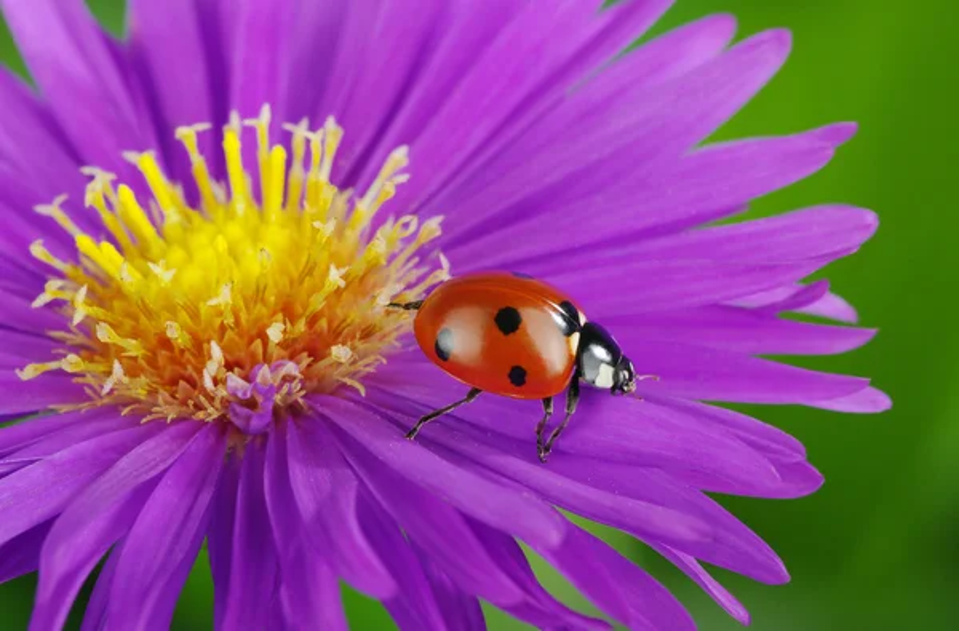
Question: At what distance from the camera does the ladybug's red wing case near (x=501, y=334) appear, in meters? Reply in plain English.
Answer: It's roughly 0.062 m from the lens.

Question: does the purple petal near (x=588, y=425) sit further than 0.1 m away from the lens
Answer: no

Question: How long would a straight line from the ladybug's red wing case near (x=501, y=334) to the purple petal near (x=588, y=425) be, in meters? Reply in plain English.
Answer: It's about 0.004 m.

